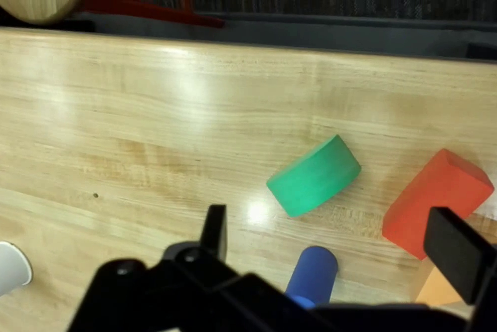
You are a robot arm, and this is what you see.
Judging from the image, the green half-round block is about 7.5 cm long.
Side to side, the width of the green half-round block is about 4.0 cm.
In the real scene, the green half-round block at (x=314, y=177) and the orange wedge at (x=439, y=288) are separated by 13.0 cm, point to point.
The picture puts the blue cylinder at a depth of 31.8 cm.
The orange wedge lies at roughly 28.5 cm from the camera.
